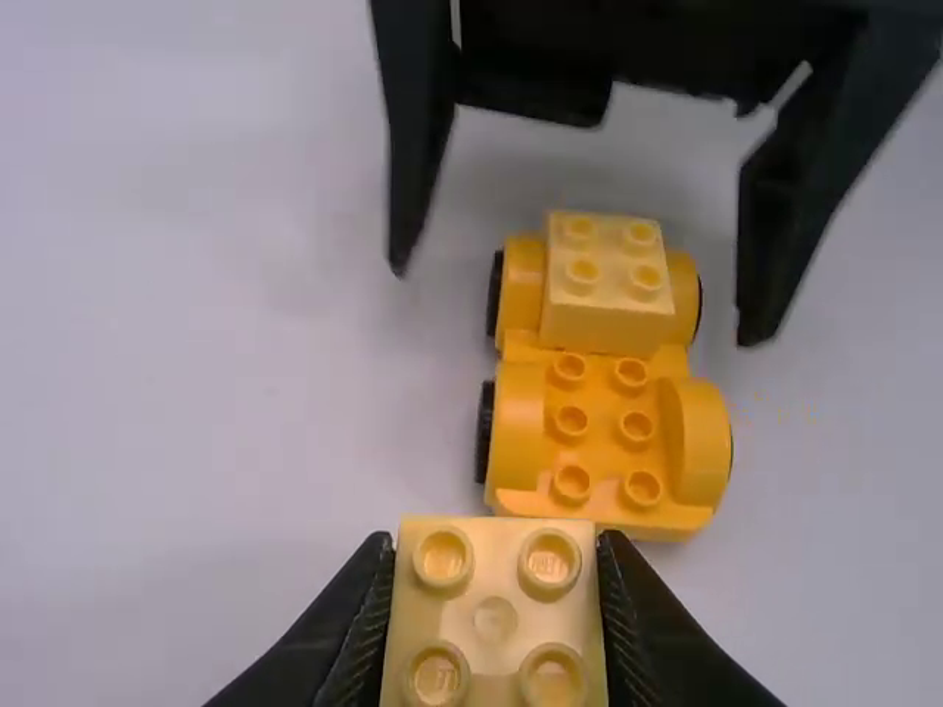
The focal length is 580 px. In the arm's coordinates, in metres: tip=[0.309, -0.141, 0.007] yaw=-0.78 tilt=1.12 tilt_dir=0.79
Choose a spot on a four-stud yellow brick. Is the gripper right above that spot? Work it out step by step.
Four-stud yellow brick: at (497, 616)
Where the gripper would land: (487, 567)
Gap right in the picture ≈ 0.002 m
Gap up in the picture ≈ -0.009 m
Picture right, in the arm's axes = (cos(yaw), sin(yaw)) = (cos(-0.78), sin(-0.78)) = (0.711, -0.703)
Picture up, in the arm's axes = (-sin(yaw), cos(yaw)) = (0.703, 0.711)
Move = gap right * picture right + gap up * picture up = 0.002 * (0.711, -0.703) + (-0.009) * (0.703, 0.711) = (-0.005, -0.008) m
Target = tip + move = (0.309, -0.141) + (-0.005, -0.008) = (0.304, -0.149) m
Distance to move = sqrt((-0.005)^2 + (-0.008)^2) = 0.009 m
Lined up (within 0.02 m)? 0.009 < 0.02, so yes
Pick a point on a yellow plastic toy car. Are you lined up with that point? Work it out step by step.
Yellow plastic toy car: at (600, 427)
Where the gripper would land: (487, 567)
Gap right in the picture ≈ 0.029 m
Gap up in the picture ≈ 0.044 m
Picture right, in the arm's axes = (cos(yaw), sin(yaw)) = (cos(-0.78), sin(-0.78)) = (0.711, -0.703)
Picture up, in the arm's axes = (-sin(yaw), cos(yaw)) = (0.703, 0.711)
Move = gap right * picture right + gap up * picture up = 0.029 * (0.711, -0.703) + 0.044 * (0.703, 0.711) = (0.052, 0.011) m
Target = tip + move = (0.309, -0.141) + (0.052, 0.011) = (0.361, -0.130) m
Distance to move = sqrt(0.052^2 + 0.011^2) = 0.053 m
Lined up (within 0.02 m)? 0.053 >= 0.02, so no
